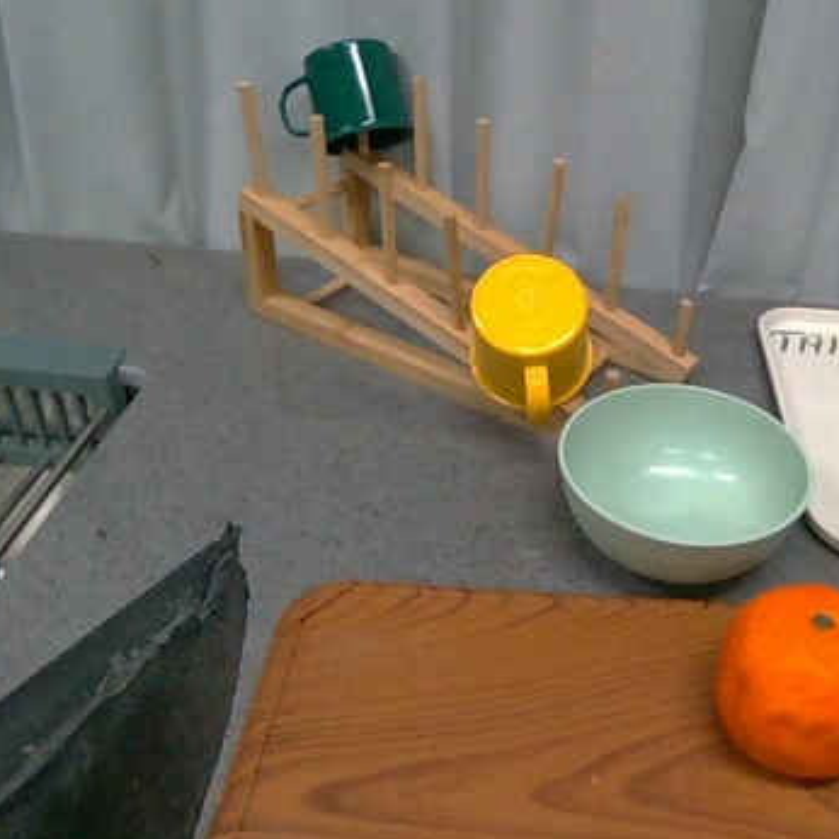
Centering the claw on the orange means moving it 9.0 cm right and 21.4 cm down.
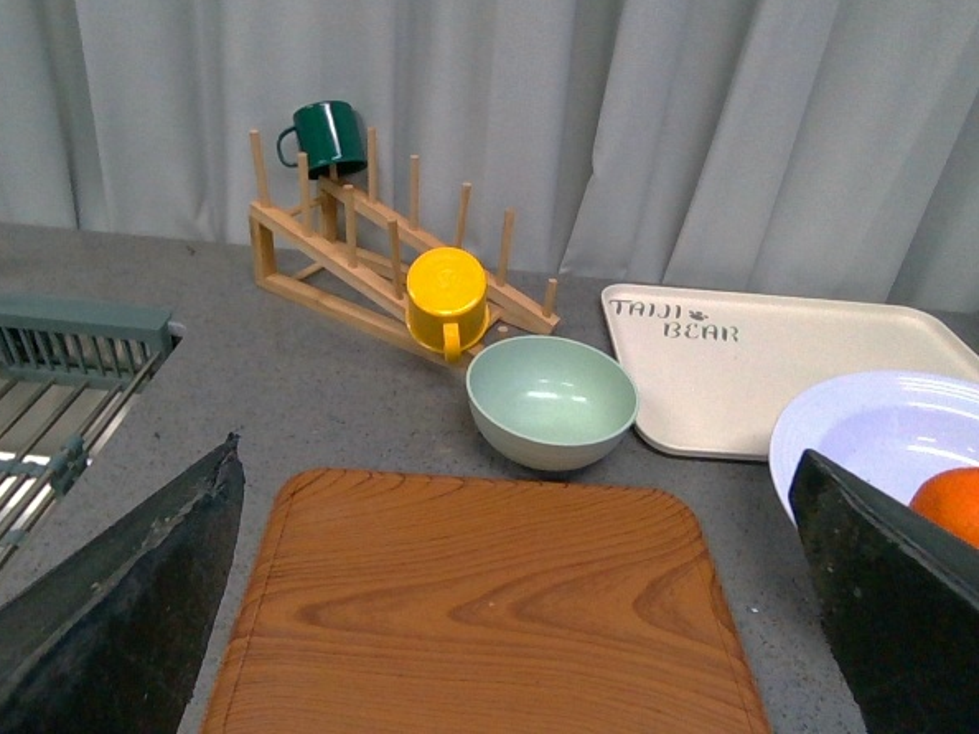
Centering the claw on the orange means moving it 27.5 cm right and 19.4 cm down.
